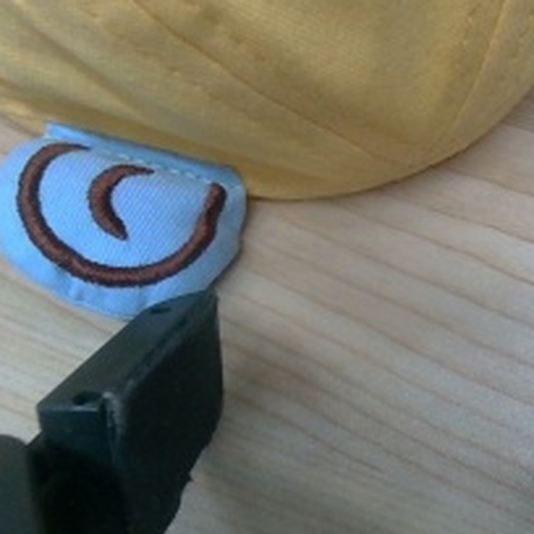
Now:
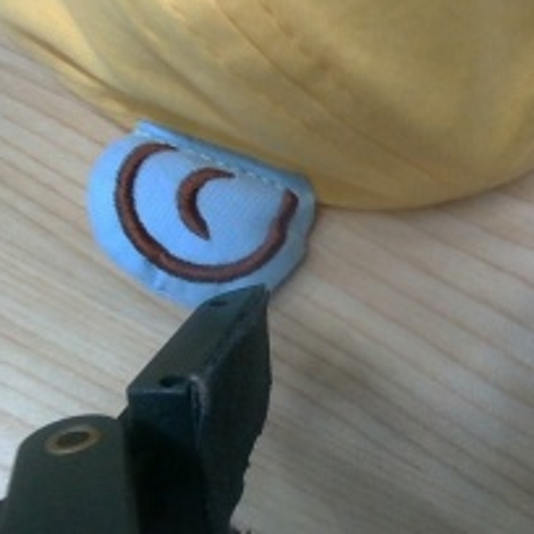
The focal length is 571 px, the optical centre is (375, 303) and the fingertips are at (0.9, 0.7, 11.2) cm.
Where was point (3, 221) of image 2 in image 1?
out of view
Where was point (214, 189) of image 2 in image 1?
[131, 187]
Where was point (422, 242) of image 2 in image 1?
[366, 228]
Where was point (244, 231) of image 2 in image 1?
[167, 228]
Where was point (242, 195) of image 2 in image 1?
[163, 191]
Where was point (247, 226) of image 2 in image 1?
[170, 223]
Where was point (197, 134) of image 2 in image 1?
[111, 131]
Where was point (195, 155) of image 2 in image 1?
[110, 154]
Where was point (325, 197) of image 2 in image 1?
[257, 189]
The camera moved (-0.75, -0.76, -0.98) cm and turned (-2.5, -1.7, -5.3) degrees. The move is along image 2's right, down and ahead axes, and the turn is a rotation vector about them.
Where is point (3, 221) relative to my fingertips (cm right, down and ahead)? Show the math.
In image 1: out of view, so can't triangulate
Estimated depth ≈ 13.6 cm
Right of the camera = (x − centre x) × depth / focal length = (3 − 375) × 13.6 / 571 = -8.9 cm
Down from the camera = (y − centre y) × depth / focal length = (221 − 303) × 13.6 / 571 = -2.0 cm
Offset = (right, down, depth) − fingertips = (-8.9, -2.0, 13.6) − (0.9, 0.7, 11.2) = (-9.8, -2.7, 2.4) cm
If I closed now, would that point be between the fingertips? no
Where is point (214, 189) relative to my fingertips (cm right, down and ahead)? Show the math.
In image 1: (131, 187)
Lens distortion: small
With the camera's turn undone = (131, 187) rotated by (2.5, 1.7, 5.3) degrees = (161, 141)
Parallax in x = 161 − 214 = -53 px
Pixels from centre = 161 − 375 = -214 px
Depth = (focal length × move right − pixels from centre × move ahead) / parallax = (571 × (-0.75) − (-214) × (-0.98)) / (-53) = (-428.25 − 209.72) / (-53) = -637.97 / (-53) = 12.0 cm
Right of the camera = (x − centre x) × depth / focal length = (214 − 375) × 12.0 / 571 = -3.4 cm
Down from the camera = (y − centre y) × depth / focal length = (189 − 303) × 12.0 / 571 = -2.4 cm
Offset = (right, down, depth) − fingertips = (-3.4, -2.4, 12.0) − (0.9, 0.7, 11.2) = (-4.3, -3.1, 0.8) cm
If I closed now, would that point be between the fingertips? no
